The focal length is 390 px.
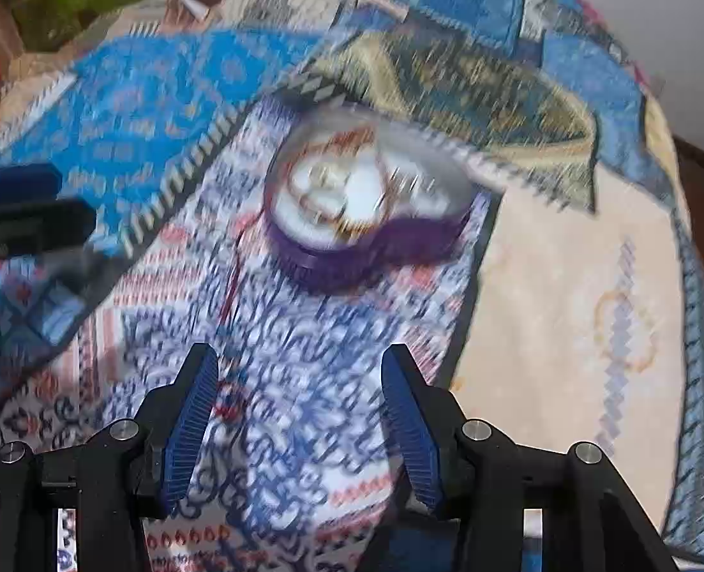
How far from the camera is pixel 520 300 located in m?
0.192

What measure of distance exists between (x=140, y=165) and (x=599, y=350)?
0.287m

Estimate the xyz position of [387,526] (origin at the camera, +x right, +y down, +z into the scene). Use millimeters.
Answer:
(15, 83, 119)

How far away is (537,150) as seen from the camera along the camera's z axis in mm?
259

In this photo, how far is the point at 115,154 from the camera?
0.671 ft

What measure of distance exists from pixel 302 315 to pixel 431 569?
0.371ft

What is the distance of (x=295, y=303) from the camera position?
167mm

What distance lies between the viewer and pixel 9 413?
0.120 meters

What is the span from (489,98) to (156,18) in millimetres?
944

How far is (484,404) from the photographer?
14.4 centimetres

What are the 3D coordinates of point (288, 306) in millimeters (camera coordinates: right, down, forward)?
(-27, 9, 167)

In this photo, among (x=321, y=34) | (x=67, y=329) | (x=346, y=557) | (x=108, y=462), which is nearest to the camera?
(x=108, y=462)

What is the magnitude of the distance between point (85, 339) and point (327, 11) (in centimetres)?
56.0

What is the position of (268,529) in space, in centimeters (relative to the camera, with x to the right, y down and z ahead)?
(-2.5, 8.4, 11.5)

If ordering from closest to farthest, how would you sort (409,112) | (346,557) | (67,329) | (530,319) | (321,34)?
(346,557), (67,329), (530,319), (409,112), (321,34)

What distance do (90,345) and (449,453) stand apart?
0.162m

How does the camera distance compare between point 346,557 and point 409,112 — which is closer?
point 346,557

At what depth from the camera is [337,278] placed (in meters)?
0.168

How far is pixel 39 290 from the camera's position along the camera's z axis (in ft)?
0.523

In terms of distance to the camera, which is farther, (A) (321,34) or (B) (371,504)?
(A) (321,34)

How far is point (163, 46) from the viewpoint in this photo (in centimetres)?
28.9

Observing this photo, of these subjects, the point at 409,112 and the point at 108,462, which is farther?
the point at 409,112

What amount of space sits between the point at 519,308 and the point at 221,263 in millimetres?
155
